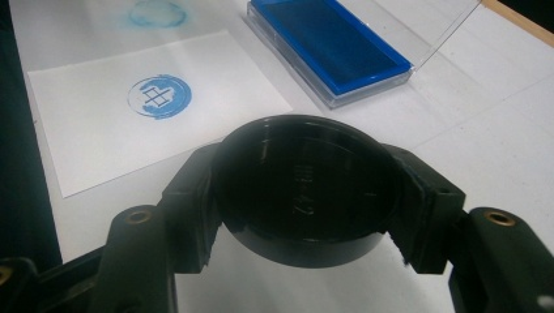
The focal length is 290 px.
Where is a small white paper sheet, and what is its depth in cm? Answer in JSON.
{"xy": [113, 134], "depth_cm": 17.5}
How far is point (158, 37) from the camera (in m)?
0.23
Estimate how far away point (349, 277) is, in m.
0.15
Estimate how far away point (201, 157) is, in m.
0.08
